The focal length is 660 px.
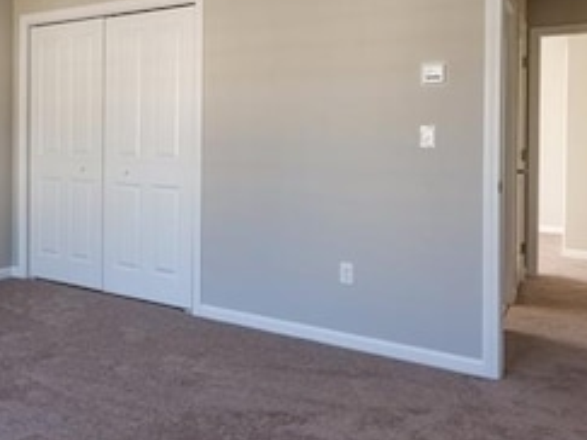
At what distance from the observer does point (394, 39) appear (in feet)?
12.2

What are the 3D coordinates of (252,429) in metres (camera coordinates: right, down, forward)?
(-0.20, 0.83, 2.84)

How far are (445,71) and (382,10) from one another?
47 centimetres

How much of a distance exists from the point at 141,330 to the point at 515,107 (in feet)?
9.91

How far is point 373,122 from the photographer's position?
150 inches

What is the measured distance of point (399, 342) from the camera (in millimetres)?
3903

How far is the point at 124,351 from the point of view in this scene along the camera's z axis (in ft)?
11.8

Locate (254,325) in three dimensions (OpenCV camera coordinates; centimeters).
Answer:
(-28, 63, 424)

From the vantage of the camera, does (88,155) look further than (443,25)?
Yes

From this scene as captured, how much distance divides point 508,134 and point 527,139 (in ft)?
6.77

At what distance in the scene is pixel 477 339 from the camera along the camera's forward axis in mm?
3742

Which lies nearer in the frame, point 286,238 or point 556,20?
point 286,238

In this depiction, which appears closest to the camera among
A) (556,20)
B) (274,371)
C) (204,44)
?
(274,371)

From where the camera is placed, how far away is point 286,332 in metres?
4.15

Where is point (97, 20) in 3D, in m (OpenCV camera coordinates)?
(-1.42, -1.47, 4.55)

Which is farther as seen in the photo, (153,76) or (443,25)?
(153,76)

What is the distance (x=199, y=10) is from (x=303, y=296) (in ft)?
6.24

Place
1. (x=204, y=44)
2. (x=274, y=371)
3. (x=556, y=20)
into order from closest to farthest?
(x=274, y=371), (x=204, y=44), (x=556, y=20)

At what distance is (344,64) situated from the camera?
12.6 ft

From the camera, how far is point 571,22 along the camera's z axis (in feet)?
19.3

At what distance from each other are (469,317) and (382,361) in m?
0.48

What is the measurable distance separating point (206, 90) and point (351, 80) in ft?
3.08

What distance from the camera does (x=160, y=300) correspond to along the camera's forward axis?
4587 mm
